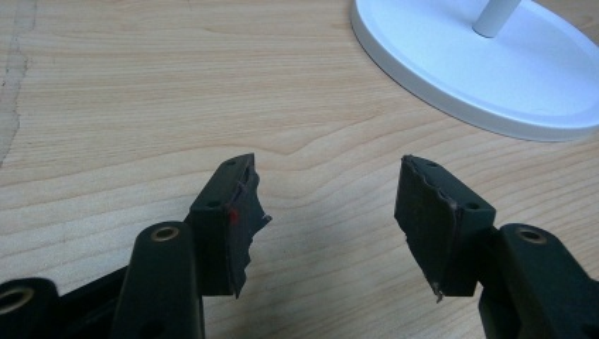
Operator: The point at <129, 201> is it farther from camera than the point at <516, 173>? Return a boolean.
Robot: False
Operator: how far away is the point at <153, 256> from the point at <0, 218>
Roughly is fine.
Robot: Around 4 in.
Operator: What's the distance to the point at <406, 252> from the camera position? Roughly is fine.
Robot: Around 5 in.
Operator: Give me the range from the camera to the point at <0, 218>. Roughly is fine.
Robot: Around 5 in.
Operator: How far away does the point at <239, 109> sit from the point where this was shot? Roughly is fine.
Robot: Around 7 in.
